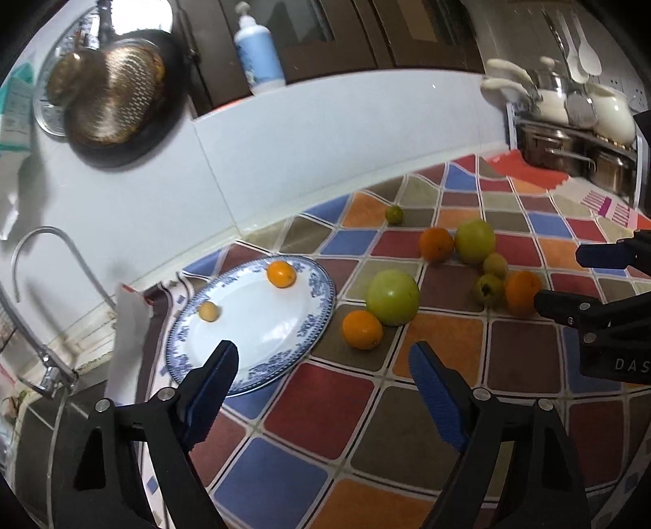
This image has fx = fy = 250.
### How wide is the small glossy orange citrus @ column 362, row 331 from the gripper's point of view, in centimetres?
It measures about 3 centimetres.

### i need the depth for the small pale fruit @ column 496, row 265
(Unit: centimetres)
It's about 20 centimetres away.

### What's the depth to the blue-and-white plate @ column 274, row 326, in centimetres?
It's roughly 25 centimetres from the lens.

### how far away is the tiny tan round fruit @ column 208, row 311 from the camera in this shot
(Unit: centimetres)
28 centimetres or so.

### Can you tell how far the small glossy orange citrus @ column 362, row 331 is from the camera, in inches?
Looks like 8 inches.

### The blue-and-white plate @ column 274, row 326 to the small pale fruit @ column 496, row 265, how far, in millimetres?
Approximately 235 millimetres.

